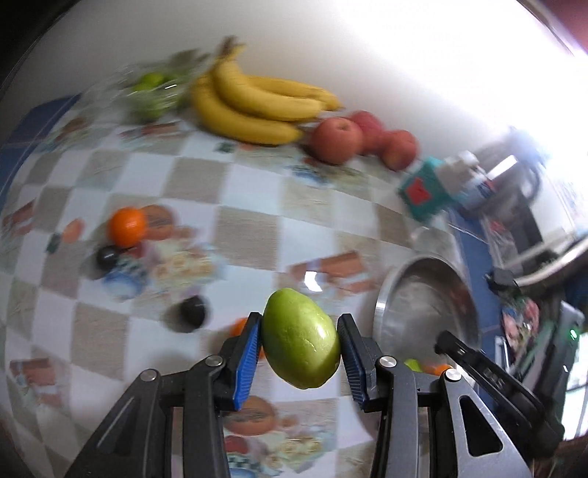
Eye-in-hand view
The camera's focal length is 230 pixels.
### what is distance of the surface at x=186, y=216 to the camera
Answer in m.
0.205 metres

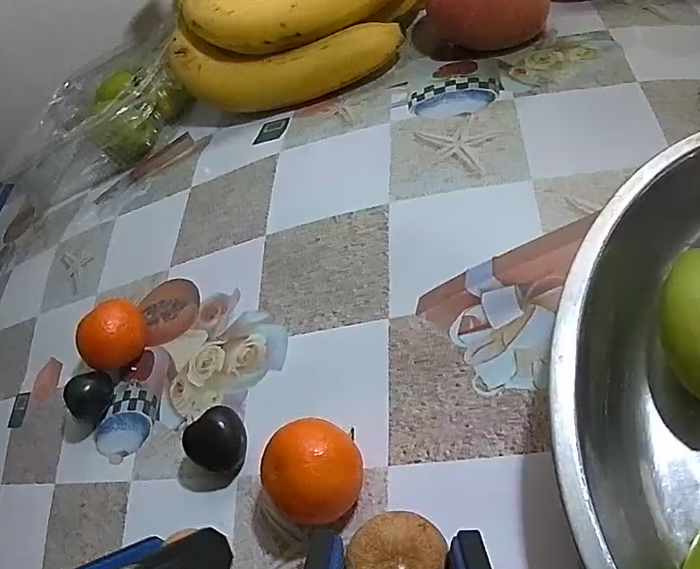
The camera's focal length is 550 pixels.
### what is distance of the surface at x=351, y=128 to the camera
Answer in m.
0.302 metres

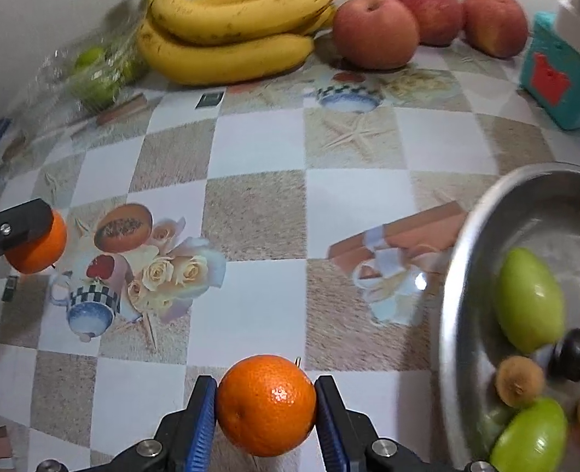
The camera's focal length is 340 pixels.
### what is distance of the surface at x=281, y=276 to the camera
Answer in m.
0.186 metres

